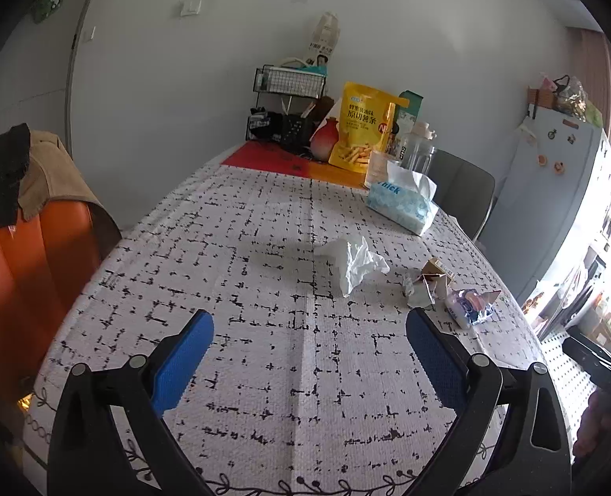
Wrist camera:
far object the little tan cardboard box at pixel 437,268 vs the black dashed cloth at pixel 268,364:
little tan cardboard box
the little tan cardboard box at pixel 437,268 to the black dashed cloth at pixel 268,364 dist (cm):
26.4
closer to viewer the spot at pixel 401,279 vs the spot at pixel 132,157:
spot at pixel 401,279
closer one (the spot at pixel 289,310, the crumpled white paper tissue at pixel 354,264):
spot at pixel 289,310
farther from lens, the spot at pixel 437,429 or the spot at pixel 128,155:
spot at pixel 128,155
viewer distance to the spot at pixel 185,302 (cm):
22.0
